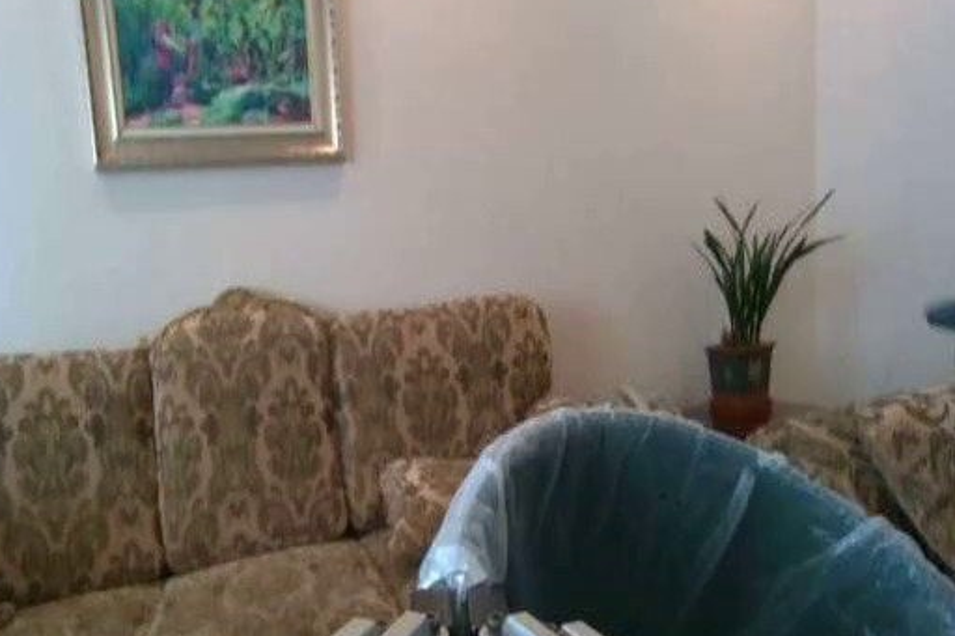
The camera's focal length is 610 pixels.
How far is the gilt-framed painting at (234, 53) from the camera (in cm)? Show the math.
Real size ≈ 77.9 cm
Endpoints: (89, 60), (335, 49)
Size in the image = sqrt((335 - 89)^2 + (60 - 49)^2) = 246 px
Distance = focal length * real size / size in the image = 610 * 77.9 / 246 = 193.2 cm
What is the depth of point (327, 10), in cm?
207.6
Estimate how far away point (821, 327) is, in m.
2.939
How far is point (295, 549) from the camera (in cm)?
174.1
